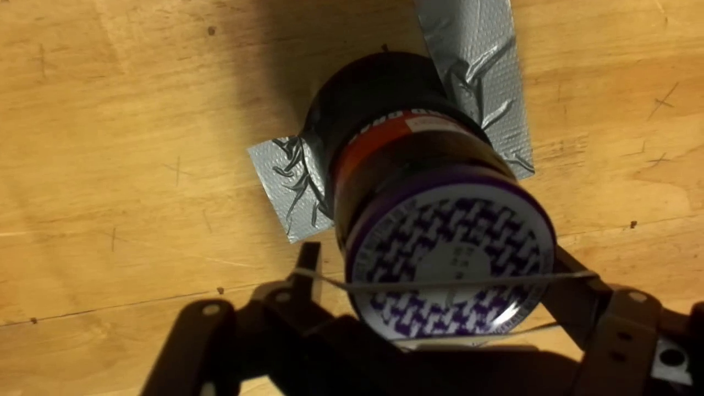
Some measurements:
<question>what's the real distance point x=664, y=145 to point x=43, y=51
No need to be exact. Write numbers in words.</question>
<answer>Thirty-six centimetres.</answer>
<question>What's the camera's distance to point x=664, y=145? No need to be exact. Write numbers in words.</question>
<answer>Twenty-five centimetres.</answer>
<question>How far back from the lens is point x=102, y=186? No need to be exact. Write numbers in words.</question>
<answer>Twenty-four centimetres.</answer>
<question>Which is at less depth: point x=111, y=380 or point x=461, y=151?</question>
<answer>Point x=461, y=151.</answer>
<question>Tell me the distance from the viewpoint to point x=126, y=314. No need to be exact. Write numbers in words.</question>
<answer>Twenty-nine centimetres.</answer>
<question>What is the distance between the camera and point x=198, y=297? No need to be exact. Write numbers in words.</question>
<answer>Twenty-eight centimetres.</answer>
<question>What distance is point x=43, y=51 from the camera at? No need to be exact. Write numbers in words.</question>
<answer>Twenty-one centimetres.</answer>
